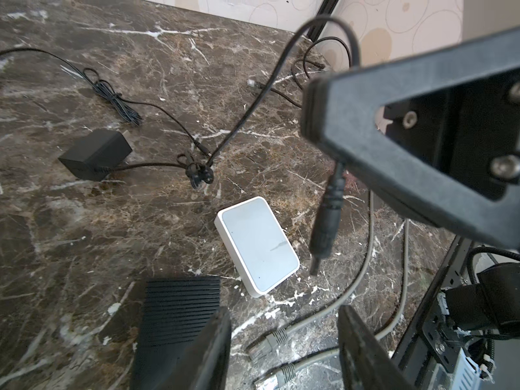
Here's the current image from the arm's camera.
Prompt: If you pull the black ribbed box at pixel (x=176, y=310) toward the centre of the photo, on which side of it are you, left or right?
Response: right

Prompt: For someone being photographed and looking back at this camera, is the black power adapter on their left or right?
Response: right

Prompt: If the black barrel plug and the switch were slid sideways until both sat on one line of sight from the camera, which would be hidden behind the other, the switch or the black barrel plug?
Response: the switch

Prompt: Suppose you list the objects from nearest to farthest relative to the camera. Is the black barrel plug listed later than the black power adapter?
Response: no

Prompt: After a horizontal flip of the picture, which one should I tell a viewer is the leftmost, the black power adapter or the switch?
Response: the switch

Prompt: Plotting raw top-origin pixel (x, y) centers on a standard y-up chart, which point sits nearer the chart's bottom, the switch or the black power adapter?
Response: the black power adapter

